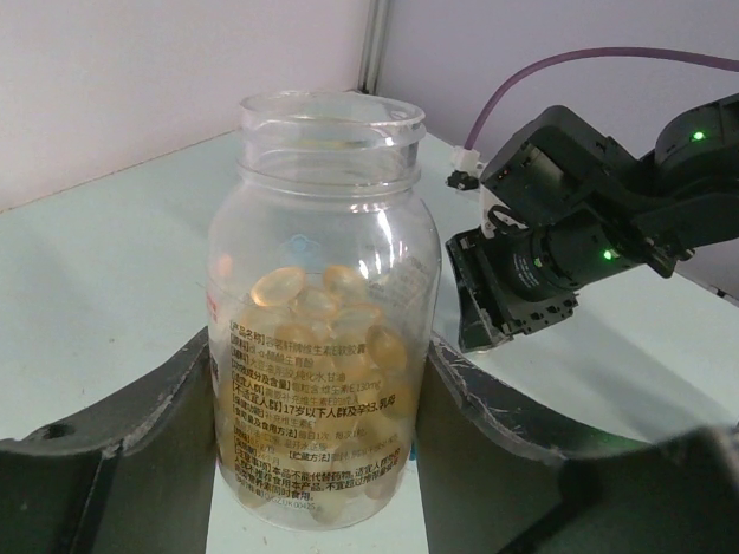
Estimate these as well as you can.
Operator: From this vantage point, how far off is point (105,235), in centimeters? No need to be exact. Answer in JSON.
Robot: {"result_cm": 56}
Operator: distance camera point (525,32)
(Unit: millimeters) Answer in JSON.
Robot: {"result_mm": 734}
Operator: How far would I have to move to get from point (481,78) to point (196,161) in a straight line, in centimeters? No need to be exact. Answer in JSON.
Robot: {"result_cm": 46}
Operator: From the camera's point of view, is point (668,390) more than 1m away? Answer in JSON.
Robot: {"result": false}
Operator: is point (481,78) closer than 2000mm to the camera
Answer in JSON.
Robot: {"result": true}
